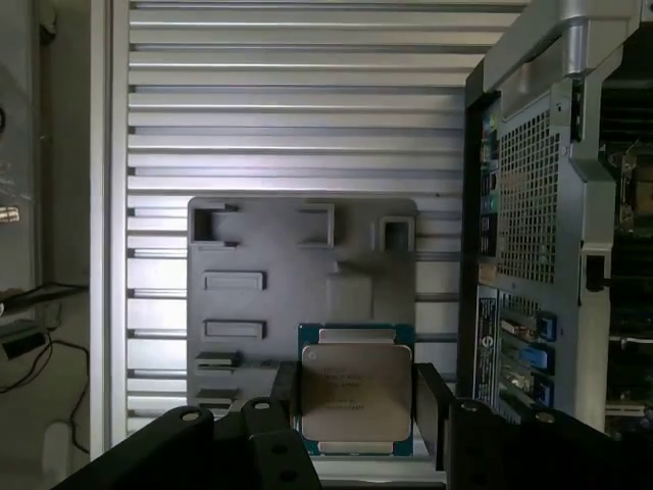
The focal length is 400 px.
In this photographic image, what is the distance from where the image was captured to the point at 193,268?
38.0 centimetres

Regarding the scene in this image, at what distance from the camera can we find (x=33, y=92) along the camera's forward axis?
1.10 meters

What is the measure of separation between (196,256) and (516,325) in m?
0.29

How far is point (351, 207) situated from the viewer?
378 mm

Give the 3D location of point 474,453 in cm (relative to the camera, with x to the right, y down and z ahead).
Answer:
(3.1, 4.3, 8.3)

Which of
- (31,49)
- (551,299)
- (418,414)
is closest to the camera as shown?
(418,414)

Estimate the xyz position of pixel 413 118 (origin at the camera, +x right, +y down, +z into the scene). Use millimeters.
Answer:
(83, -124, 380)

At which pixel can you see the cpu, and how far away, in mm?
(356,392), 140 mm

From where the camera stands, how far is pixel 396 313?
1.248 feet

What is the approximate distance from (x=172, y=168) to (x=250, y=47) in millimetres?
138

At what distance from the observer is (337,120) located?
382mm

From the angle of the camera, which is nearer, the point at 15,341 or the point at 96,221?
the point at 96,221

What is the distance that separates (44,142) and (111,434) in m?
1.11

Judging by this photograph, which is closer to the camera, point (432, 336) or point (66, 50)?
point (432, 336)

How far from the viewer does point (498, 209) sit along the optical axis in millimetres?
325

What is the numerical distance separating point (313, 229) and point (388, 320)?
0.365 feet

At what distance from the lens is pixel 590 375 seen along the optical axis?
0.21 metres

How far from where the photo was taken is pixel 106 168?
389 mm
